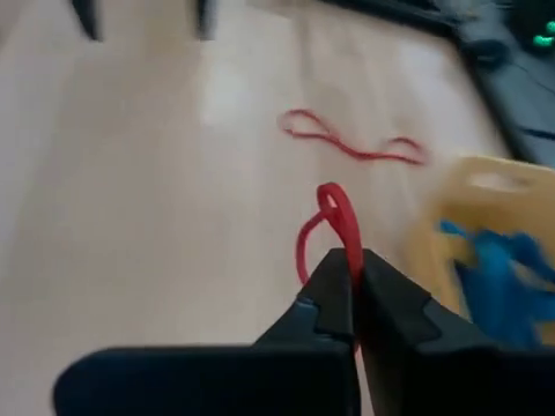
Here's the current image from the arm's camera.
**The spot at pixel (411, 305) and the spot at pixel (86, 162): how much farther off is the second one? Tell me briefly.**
Something like 189 millimeters.

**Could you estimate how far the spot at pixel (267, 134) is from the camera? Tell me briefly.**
I'd say 315 millimeters.

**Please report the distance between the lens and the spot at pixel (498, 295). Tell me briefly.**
Close to 237 millimeters.

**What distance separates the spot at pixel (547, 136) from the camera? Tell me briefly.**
Somewhere near 2150 millimeters.

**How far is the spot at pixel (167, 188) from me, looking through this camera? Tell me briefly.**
That's 262 millimeters.

